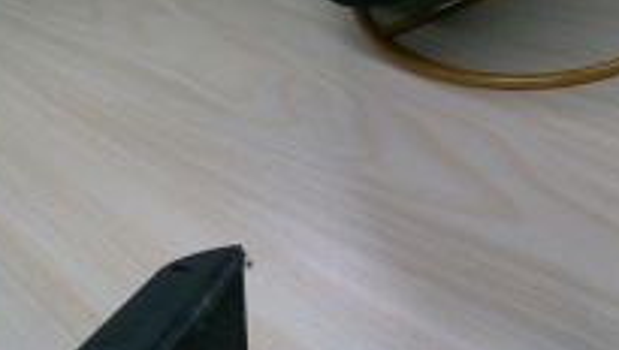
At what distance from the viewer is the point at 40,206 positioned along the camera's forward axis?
260mm

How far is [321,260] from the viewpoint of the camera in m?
0.209

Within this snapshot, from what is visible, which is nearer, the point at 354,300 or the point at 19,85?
the point at 354,300

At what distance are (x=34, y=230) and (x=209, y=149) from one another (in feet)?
0.225

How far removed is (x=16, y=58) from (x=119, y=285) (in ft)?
0.552

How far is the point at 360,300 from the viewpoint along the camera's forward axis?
0.194m

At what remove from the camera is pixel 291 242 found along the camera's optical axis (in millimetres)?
217

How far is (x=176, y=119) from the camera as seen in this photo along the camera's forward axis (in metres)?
0.279

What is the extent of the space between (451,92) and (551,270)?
0.091 metres

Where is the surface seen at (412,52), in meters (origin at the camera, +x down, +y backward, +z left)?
(-0.049, -0.269, -0.042)

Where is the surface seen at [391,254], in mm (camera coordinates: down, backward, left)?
(25, -203, -26)

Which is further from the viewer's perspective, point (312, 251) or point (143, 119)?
point (143, 119)

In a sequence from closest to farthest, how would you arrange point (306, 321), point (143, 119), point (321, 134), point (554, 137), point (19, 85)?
point (306, 321) → point (554, 137) → point (321, 134) → point (143, 119) → point (19, 85)

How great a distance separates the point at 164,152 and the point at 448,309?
0.134 m

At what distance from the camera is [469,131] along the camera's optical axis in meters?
0.234

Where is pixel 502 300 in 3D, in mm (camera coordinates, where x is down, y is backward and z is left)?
(36, -182, -56)

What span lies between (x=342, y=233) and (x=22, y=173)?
5.49 inches

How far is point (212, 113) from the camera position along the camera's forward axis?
27.6cm

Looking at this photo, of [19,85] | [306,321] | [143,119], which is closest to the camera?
[306,321]

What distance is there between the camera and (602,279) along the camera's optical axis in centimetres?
17.8

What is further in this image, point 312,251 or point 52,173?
point 52,173

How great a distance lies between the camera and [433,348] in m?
0.177

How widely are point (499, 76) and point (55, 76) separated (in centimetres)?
20.1
